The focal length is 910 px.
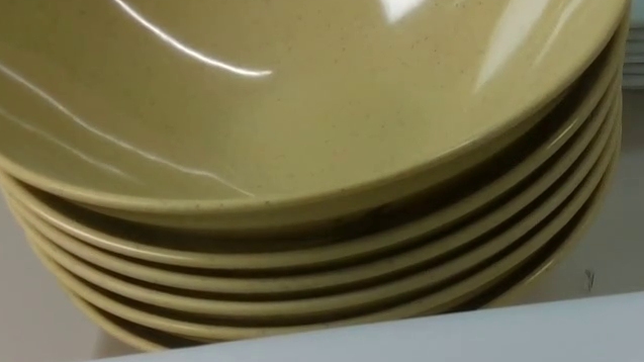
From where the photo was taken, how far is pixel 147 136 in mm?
360

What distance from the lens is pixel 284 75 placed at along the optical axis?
38.6cm

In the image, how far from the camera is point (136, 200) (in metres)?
0.244

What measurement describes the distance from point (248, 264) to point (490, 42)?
5.89 inches

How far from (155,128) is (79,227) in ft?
0.333

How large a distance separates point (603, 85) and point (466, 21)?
10.3cm

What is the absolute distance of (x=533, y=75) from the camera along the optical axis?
318 millimetres

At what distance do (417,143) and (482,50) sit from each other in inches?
1.72

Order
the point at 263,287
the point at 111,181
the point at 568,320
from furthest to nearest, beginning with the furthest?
the point at 111,181 → the point at 263,287 → the point at 568,320

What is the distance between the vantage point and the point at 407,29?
376 mm

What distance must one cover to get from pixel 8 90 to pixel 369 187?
6.00 inches

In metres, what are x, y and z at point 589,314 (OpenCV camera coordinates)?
(0.060, 0.030, 0.200)

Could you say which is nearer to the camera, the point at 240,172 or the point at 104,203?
the point at 104,203

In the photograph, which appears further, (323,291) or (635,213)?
(635,213)

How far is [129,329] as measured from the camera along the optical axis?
0.299 metres

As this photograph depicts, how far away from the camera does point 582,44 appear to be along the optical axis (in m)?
0.261

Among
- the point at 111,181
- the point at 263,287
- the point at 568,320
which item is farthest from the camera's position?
the point at 111,181

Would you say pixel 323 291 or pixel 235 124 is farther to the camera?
pixel 235 124

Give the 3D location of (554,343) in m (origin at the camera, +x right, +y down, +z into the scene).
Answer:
(0.052, 0.036, 0.197)

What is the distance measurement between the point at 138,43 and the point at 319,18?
0.240 feet

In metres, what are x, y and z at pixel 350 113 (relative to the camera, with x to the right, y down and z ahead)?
(0.012, -0.027, 0.372)

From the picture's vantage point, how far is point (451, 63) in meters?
0.361

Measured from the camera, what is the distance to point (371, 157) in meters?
0.353
